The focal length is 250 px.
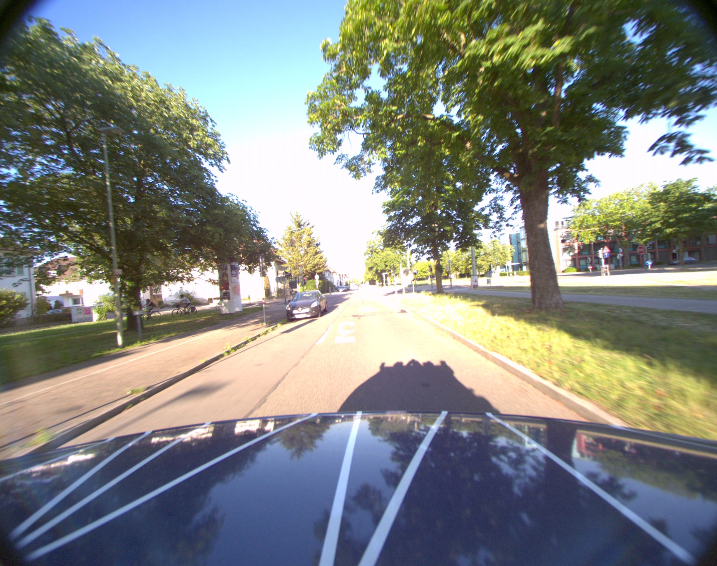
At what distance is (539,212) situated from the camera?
732 cm

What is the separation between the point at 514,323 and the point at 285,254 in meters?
47.0

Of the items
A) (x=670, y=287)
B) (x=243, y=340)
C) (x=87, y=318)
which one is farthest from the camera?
(x=87, y=318)

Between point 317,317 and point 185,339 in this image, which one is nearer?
point 185,339

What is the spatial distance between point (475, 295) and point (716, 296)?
9.08 meters

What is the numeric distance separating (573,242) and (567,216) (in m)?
6.55

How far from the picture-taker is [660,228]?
25.5 m

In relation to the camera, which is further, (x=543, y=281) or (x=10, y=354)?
(x=10, y=354)

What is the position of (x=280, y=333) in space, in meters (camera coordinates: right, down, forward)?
(-3.24, 1.92, 10.22)

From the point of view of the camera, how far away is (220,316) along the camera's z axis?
18.5m

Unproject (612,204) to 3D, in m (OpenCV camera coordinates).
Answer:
(52.06, -16.69, 51.81)

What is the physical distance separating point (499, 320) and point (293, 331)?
738cm

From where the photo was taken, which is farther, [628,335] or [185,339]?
[185,339]

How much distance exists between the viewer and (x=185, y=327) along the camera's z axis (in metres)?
13.3

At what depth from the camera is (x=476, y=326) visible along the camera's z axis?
7423 millimetres

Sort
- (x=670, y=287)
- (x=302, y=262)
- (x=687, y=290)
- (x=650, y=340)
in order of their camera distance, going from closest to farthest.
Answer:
(x=650, y=340)
(x=687, y=290)
(x=670, y=287)
(x=302, y=262)

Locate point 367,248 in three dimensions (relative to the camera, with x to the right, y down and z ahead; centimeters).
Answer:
(173, -848, 5755)

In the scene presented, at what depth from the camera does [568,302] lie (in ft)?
32.6

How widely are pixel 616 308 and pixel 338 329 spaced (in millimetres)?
8885

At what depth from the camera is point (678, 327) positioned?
5158 millimetres

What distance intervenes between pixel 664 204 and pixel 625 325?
30947 mm

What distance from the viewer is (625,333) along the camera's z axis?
5112 millimetres

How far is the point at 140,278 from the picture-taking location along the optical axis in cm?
1208
